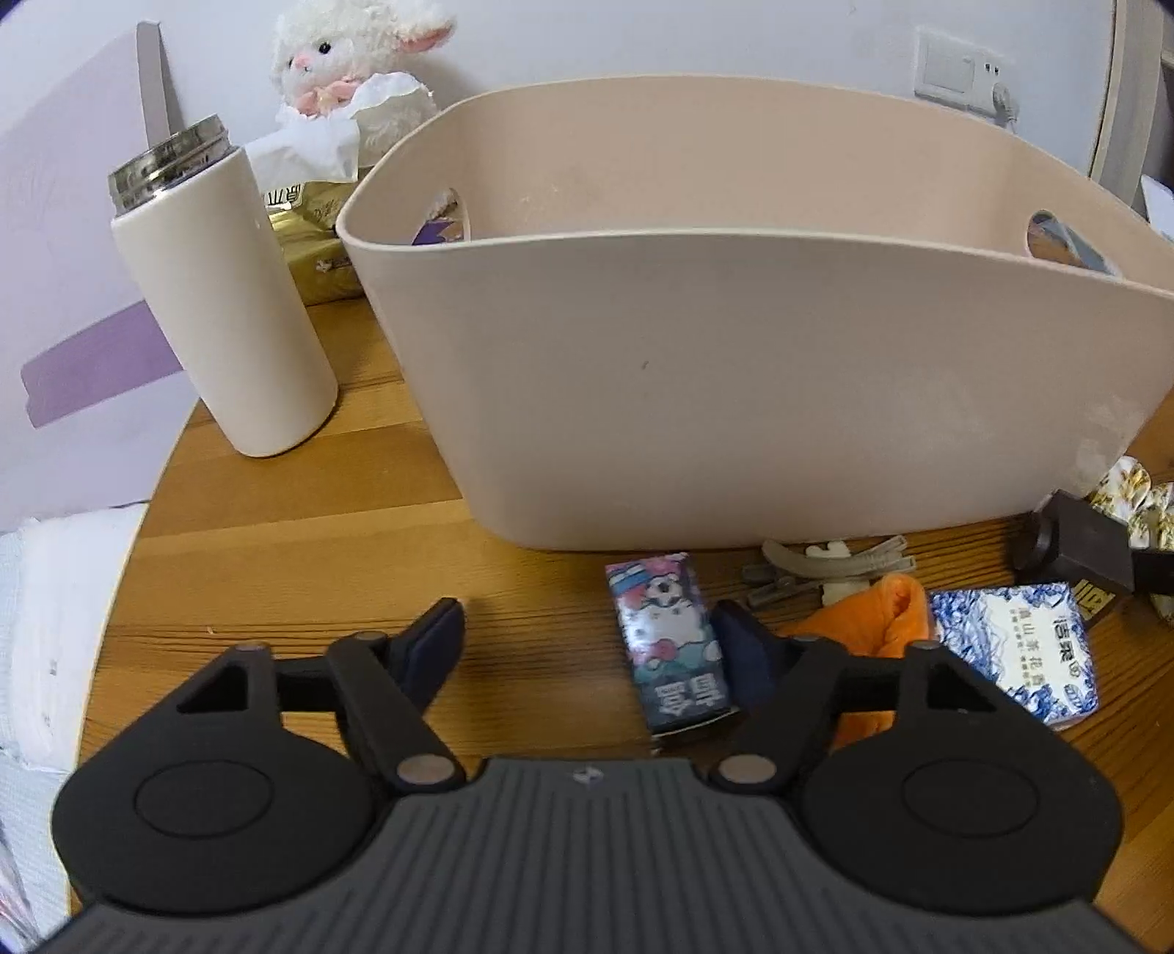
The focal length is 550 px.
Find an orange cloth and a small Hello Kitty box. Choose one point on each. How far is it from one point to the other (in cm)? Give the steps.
Orange cloth: at (878, 621), depth ≈ 13.5 cm
Small Hello Kitty box: at (674, 654), depth ≈ 13.8 cm
Difference across the image ≈ 5.9 cm
Depth difference = 13.8 - 13.5 = 0.3 cm
Total distance = √(difference across the image² + depth difference²) = √(5.9² + 0.3²) = 5.9 cm
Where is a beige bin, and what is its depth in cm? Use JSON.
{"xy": [719, 312], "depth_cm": 9.9}
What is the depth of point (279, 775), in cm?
5.2
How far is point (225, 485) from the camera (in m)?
0.228
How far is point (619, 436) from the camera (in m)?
0.132
